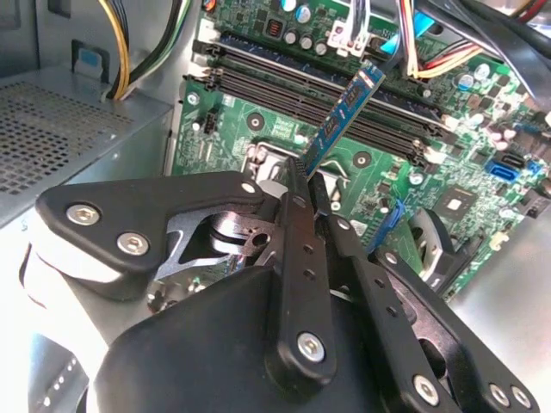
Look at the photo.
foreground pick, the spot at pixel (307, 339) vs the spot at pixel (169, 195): spot at pixel (307, 339)
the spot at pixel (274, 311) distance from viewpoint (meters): 0.07
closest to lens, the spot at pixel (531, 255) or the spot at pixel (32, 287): spot at pixel (32, 287)
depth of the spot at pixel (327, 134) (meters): 0.16
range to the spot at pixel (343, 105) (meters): 0.15
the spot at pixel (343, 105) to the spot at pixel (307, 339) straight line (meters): 0.11
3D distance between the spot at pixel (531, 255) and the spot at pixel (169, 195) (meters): 0.24
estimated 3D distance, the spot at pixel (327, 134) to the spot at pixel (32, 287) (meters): 0.12
